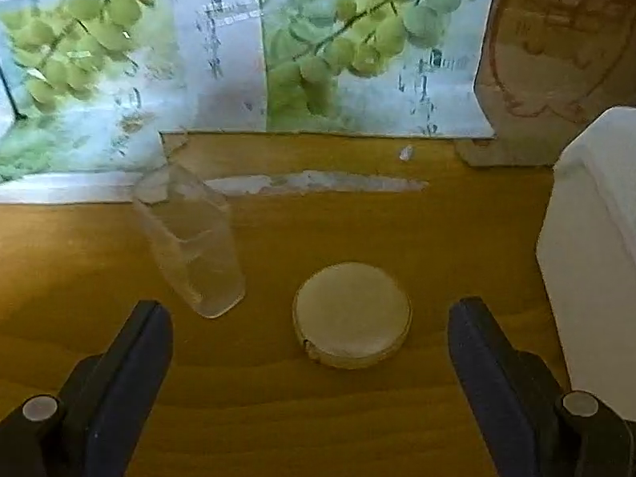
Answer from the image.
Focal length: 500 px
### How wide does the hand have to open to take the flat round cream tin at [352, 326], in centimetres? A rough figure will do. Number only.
5

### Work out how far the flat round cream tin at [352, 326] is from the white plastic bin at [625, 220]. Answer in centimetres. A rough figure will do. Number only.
12

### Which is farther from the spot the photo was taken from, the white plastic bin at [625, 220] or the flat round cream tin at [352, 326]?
flat round cream tin

